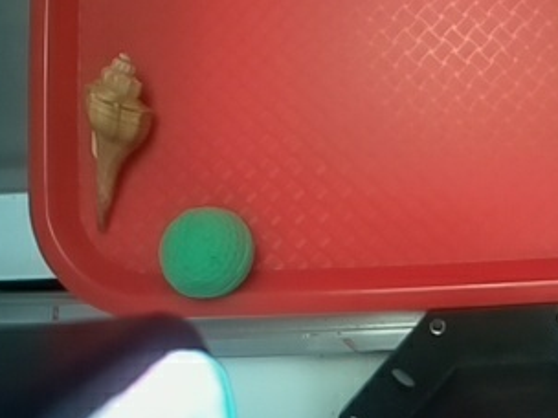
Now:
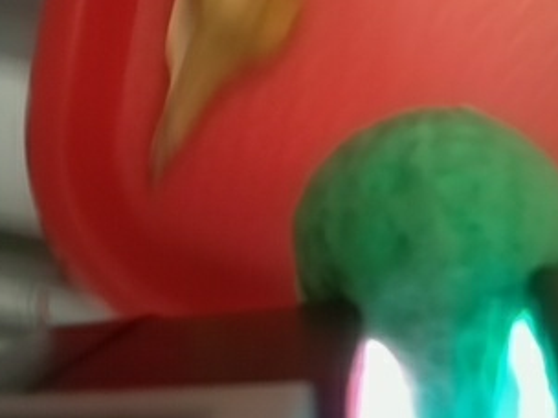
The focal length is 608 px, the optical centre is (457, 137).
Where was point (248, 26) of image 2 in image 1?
[116, 127]
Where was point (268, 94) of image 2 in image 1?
[153, 166]
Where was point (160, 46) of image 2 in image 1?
[92, 156]
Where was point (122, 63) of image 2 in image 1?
[75, 170]
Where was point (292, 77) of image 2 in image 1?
[163, 153]
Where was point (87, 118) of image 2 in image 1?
[60, 202]
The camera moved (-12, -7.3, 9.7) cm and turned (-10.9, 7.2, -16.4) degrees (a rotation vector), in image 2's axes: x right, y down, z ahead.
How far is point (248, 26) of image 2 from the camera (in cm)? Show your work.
Same point in image 1: (116, 127)
Lens distortion: too large to triangulate
Depth by eye: about 13.4 cm
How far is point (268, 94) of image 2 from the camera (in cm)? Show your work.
Same point in image 1: (153, 166)
Lens distortion: too large to triangulate
Depth by eye: about 16.3 cm
